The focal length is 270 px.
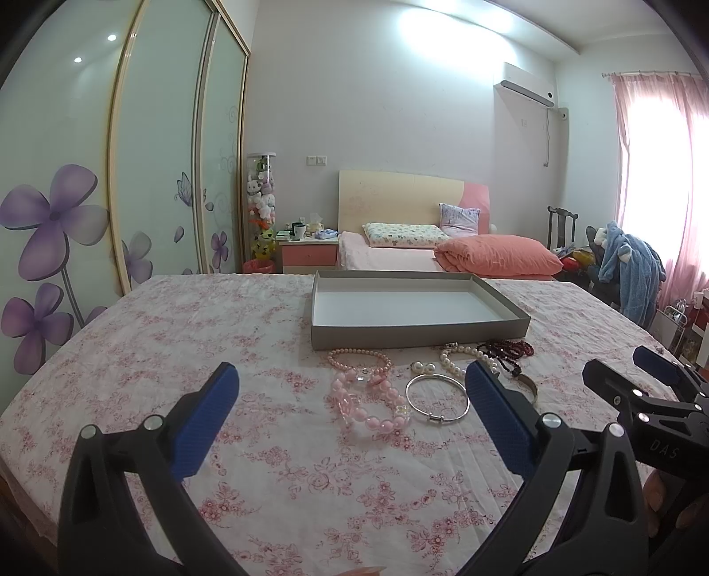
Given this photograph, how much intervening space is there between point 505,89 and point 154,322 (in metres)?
3.355

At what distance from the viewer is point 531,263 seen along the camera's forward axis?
50.76 inches

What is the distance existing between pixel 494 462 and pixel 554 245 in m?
2.914

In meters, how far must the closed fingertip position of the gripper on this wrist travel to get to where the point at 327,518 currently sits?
0.124

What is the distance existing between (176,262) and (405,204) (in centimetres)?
187.4

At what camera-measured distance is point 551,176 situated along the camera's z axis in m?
2.386

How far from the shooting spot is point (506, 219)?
2.528 meters

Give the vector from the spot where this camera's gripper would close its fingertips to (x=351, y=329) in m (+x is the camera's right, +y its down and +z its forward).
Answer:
(-0.003, 0.013, 0.189)

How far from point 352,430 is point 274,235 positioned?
7.047 feet

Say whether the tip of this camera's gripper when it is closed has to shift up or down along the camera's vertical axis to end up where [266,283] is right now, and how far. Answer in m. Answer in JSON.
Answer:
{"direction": "up", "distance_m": 0.046}

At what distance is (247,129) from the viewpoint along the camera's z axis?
1973mm

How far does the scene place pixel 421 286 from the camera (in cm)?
52.6

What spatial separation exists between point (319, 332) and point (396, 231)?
6.133 ft

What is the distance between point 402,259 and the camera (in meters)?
1.746

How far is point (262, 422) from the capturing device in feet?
0.711

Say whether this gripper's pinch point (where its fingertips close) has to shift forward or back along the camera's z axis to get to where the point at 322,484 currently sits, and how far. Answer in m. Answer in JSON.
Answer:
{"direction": "forward", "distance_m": 0.034}

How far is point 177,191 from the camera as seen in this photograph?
1159 mm

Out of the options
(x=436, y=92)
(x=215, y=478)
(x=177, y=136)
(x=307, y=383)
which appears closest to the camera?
(x=215, y=478)

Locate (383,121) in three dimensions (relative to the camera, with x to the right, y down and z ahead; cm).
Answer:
(26.1, -149.0, 208.3)

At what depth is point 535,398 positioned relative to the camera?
9.35 inches

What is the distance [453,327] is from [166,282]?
1.927 feet

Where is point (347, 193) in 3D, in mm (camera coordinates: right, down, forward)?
(-55, -818, 2235)

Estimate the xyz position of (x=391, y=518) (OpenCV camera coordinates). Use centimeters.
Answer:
(2.6, 15.9, 13.7)

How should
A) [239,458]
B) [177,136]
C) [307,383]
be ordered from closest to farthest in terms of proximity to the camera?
1. [239,458]
2. [307,383]
3. [177,136]

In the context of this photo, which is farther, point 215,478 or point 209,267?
point 209,267

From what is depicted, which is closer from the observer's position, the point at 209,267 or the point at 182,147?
the point at 182,147

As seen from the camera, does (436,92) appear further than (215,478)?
Yes
